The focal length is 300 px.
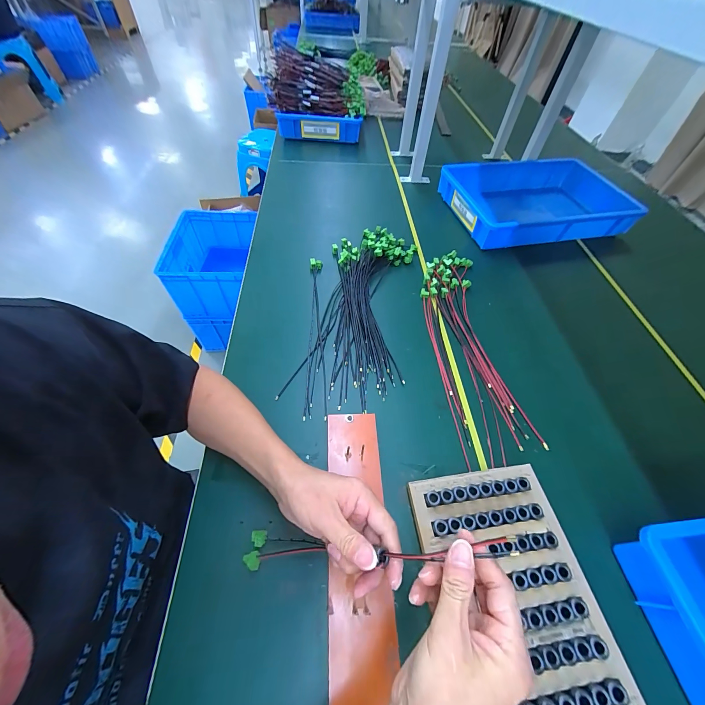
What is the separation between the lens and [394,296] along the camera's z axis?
23.85 inches

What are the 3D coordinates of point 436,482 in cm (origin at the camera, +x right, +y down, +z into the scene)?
(11.0, 17.0, 39.5)

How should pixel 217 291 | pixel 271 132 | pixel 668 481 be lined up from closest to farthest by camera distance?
pixel 668 481, pixel 217 291, pixel 271 132

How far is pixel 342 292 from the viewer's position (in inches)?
23.62

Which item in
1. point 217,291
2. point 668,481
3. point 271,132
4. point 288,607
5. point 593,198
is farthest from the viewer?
point 271,132

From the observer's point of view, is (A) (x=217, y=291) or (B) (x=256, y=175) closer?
(A) (x=217, y=291)

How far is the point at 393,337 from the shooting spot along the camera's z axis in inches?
21.61

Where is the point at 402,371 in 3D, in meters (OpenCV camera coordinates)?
(0.084, 0.033, 0.510)

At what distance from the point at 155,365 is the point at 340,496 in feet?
0.829

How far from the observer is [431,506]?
37.5 cm

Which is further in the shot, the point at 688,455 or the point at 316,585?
the point at 688,455

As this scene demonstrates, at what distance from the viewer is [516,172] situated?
2.821 feet

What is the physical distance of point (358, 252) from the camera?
0.648 metres

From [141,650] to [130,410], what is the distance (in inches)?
9.38

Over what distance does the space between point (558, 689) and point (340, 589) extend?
223 millimetres

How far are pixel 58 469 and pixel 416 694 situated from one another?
29.5 cm

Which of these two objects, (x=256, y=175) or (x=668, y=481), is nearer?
(x=668, y=481)

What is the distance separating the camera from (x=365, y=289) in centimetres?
60.5

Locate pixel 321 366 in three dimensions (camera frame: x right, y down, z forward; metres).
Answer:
(-0.054, 0.024, 0.514)

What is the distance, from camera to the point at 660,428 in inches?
19.53

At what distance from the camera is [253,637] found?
0.316m

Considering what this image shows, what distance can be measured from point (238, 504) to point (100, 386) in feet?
0.706

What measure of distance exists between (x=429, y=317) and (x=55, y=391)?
530mm
